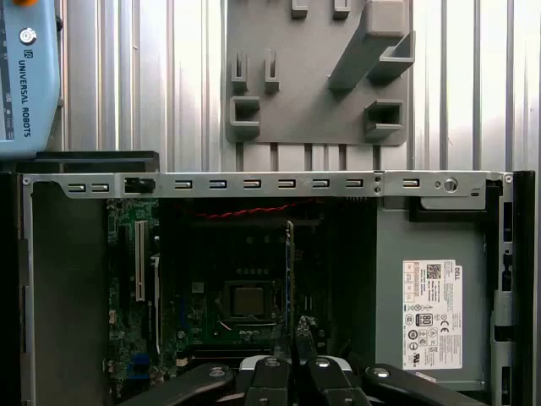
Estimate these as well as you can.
point <61, 316> distance to camera - 28.9 cm
point <168, 372> distance to camera - 37.1 cm
point <202, 244> distance to camera - 37.1 cm
the power supply near <431, 308> distance to camera - 23.3 cm
point <88, 120> distance to camera - 38.0 cm
point <395, 154> distance to camera - 38.6 cm
point <193, 375> depth value - 10.2 cm
